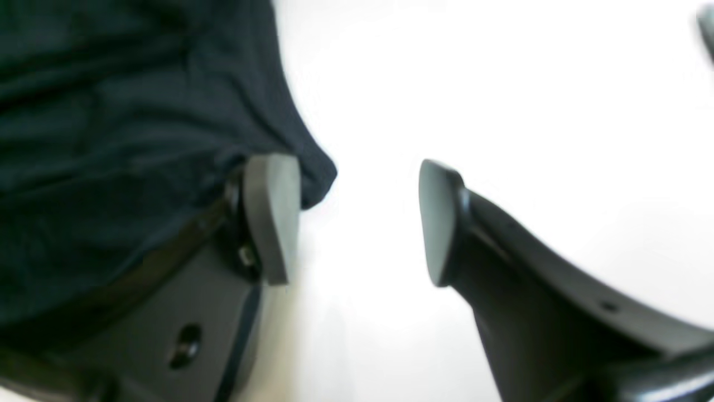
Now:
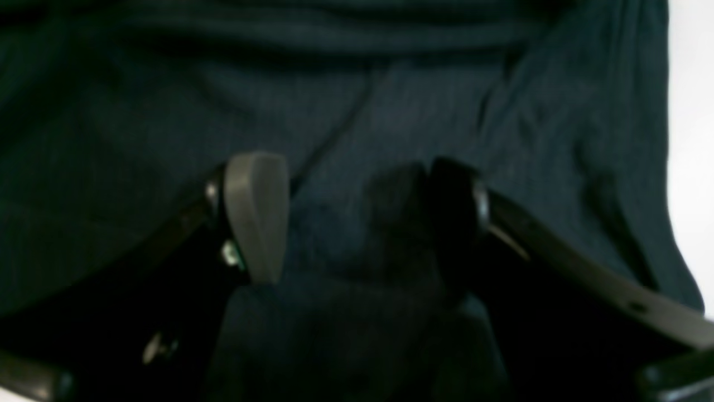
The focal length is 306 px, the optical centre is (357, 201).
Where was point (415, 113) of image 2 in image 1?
[130, 128]
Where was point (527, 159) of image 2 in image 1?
[204, 141]
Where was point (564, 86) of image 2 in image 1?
[222, 97]
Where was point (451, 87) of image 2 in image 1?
[153, 109]
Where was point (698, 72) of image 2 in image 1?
[310, 76]
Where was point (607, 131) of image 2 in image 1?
[251, 117]
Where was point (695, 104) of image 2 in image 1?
[309, 93]
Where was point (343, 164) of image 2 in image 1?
[82, 168]
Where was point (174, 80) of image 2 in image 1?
out of view
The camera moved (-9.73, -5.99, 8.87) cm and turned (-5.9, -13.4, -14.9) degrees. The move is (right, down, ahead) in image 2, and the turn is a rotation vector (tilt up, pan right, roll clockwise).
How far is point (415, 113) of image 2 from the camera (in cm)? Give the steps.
Match in image 1: (130, 128)
Lens distortion: small
With the camera's turn undone = (130, 128) rotated by (5.9, 13.4, 14.9) degrees = (246, 62)
Shift in x = 246 − 415 = -169 px
Pixels from centre = 246 − 357 = -111 px
Depth = (focal length × move right − pixels from centre × move ahead) ÷ shift = (306 × (-9.73) − (-111) × 8.87) ÷ (-169) = (-2977.38 − (-984.57)) ÷ (-169) = -1992.81 ÷ (-169) = 11.8 cm
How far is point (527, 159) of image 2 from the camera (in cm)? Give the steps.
Match in image 1: (204, 141)
Lens distortion: small
With the camera's turn undone = (204, 141) rotated by (5.9, 13.4, 14.9) degrees = (304, 87)
Shift in x = 304 − 527 = -223 px
Pixels from centre = 304 − 357 = -53 px
Depth = (focal length × move right − pixels from centre × move ahead) ÷ shift = (306 × (-9.73) − (-53) × 8.87) ÷ (-223) = (-2977.38 − (-470.11)) ÷ (-223) = -2507.27 ÷ (-223) = 11.2 cm
